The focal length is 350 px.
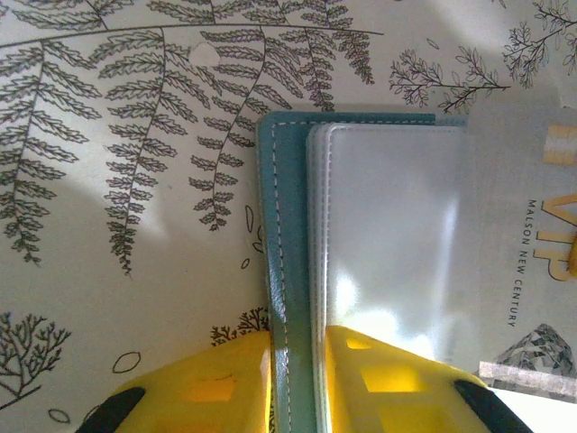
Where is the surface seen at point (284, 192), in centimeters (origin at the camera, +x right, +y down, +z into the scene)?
(-0.2, -0.6, 8.8)

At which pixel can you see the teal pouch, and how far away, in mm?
[275, 225], 89 mm

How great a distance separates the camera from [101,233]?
77 millimetres

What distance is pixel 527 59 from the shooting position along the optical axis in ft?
0.457

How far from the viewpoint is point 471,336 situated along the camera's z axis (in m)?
0.113

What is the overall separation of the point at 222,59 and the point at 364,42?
45 mm

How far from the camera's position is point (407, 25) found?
0.112 m

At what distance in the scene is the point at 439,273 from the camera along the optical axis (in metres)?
0.106

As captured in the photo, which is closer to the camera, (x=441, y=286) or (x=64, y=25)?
(x=64, y=25)

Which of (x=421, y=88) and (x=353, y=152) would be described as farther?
(x=421, y=88)

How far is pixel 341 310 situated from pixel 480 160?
0.209 feet

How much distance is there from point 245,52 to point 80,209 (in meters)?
0.055

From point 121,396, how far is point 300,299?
1.80 inches

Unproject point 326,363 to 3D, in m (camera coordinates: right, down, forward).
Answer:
(0.008, 0.035, 0.084)

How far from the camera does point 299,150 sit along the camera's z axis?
0.089m

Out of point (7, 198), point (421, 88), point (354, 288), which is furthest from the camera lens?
point (421, 88)

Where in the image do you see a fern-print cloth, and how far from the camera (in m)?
(117, 180), 0.078 m

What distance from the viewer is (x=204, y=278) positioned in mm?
88

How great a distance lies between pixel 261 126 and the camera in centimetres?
8.7
